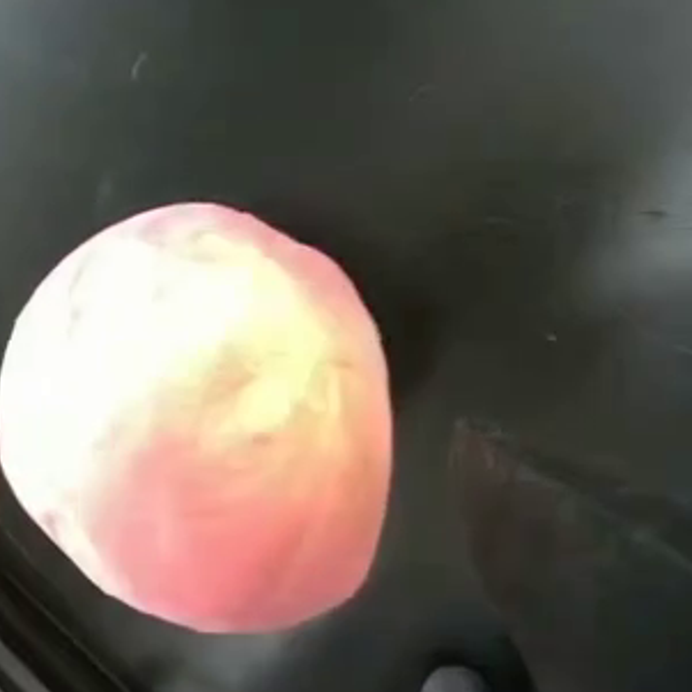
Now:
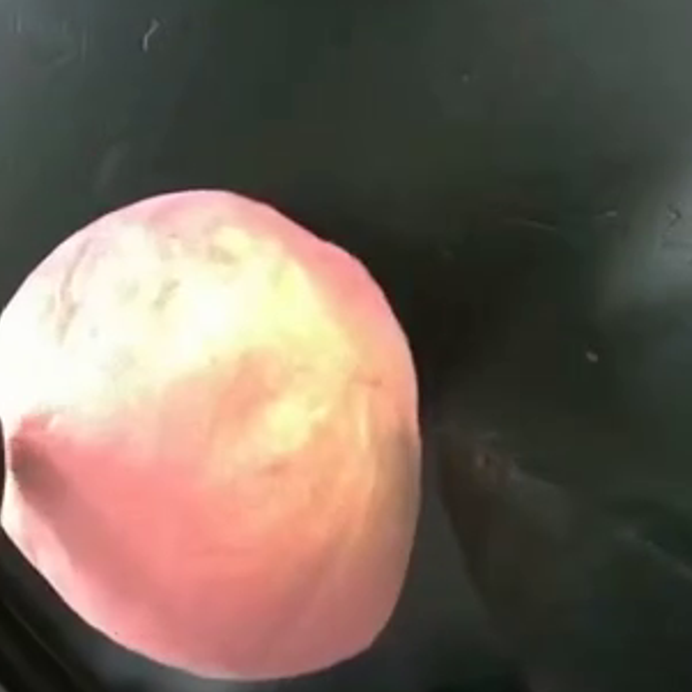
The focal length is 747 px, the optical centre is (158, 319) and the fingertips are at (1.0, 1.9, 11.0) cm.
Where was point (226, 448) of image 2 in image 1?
[214, 426]
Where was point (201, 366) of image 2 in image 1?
[189, 358]
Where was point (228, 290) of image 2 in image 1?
[212, 290]
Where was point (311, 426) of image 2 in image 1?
[290, 404]
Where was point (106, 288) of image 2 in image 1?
[104, 295]
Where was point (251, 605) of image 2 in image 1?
[242, 558]
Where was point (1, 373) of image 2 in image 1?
[13, 376]
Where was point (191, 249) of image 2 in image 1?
[180, 255]
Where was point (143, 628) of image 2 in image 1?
[150, 586]
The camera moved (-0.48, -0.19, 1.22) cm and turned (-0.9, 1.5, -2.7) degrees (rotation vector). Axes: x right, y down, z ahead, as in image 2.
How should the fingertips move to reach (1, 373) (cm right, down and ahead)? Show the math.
Same point in image 1: (13, 376)
Lens distortion: small
Corrected for the turn = (13, 376) rotated by (0.9, -1.5, 2.7) degrees = (-10, 357)
Shift in y = 357 − 373 = -16 px
Pixels from centre = 357 − 319 = 38 px
Depth = (focal length × move down − pixels from centre × move ahead) / shift = (747 × (-0.19) − 38 × 1.22) / (-16) = (-141.93 − 46.36) / (-16) = -188.29 / (-16) = 11.8 cm
Right of the camera = (x − centre x) × depth / focal length = (1 − 158) × 11.8 / 747 = -2.5 cm
Down from the camera = (y − centre y) × depth / focal length = (373 − 319) × 11.8 / 747 = 0.9 cm
From the fingertips = (right, down, depth) − fingertips = (-2.5, 0.9, 11.8) − (1.0, 1.9, 11.0) = (-3.5, -1.0, 0.8) cm
Would the fingertips close on that exact spot? maybe
